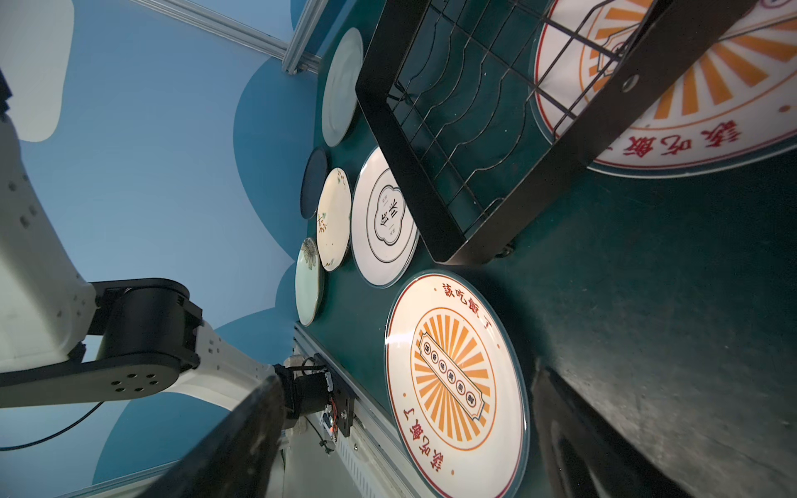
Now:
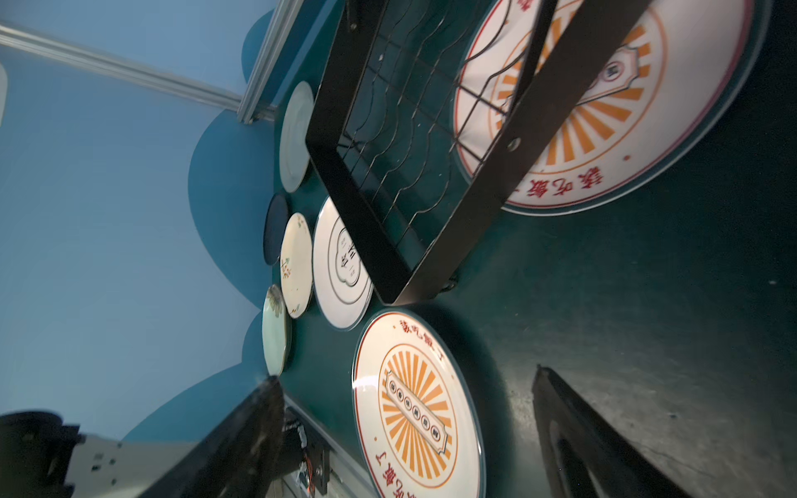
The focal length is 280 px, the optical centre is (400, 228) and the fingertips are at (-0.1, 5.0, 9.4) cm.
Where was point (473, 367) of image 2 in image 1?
[523, 340]
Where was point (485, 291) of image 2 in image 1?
[547, 261]
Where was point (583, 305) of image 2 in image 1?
[678, 287]
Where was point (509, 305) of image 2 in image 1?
[576, 279]
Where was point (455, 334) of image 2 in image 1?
[505, 304]
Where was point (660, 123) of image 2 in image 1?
out of view
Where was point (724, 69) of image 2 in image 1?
out of view
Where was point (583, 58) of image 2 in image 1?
out of view
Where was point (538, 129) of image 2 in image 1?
[664, 66]
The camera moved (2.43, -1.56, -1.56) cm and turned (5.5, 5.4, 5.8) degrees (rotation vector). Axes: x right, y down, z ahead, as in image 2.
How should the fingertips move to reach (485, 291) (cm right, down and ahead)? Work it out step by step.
Match in image 1: (547, 261)
Lens distortion: small
With the camera's turn undone = (547, 261) rotated by (-5.5, -5.4, -5.8) degrees = (520, 273)
Parallax in x = 520 - 485 = 35 px
Pixels from centre = 520 - 400 = 120 px
Depth = (focal length * move right - pixels from centre * move ahead) / parallax = (280 * 2.43 - 120 * (-1.56)) / 35 = (680.4 - (-187.2)) / 35 = 867.6 / 35 = 24.8 cm
Right of the camera ≈ 7.5 cm
Down from the camera ≈ 5.3 cm
Offset = (right, down, depth) - fingertips = (7.5, 5.3, 24.8) - (-0.1, 5.0, 9.4) = (7.6, 0.3, 15.4) cm
Between the fingers? no
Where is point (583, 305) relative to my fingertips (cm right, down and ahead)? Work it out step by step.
Match in image 1: (678, 287)
Lens distortion: small
With the camera's turn undone = (678, 287) rotated by (-5.5, -5.4, -5.8) degrees = (640, 284)
Parallax in x = 640 - 583 = 57 px
Pixels from centre = 640 - 400 = 240 px
Depth = (focal length * move right - pixels from centre * move ahead) / parallax = (280 * 2.43 - 240 * (-1.56)) / 57 = (680.4 - (-374.4)) / 57 = 1054.8 / 57 = 18.5 cm
Right of the camera ≈ 12.0 cm
Down from the camera ≈ 4.8 cm
Offset = (right, down, depth) - fingertips = (12.0, 4.8, 18.5) - (-0.1, 5.0, 9.4) = (12.1, -0.2, 9.1) cm
Between the fingers? no
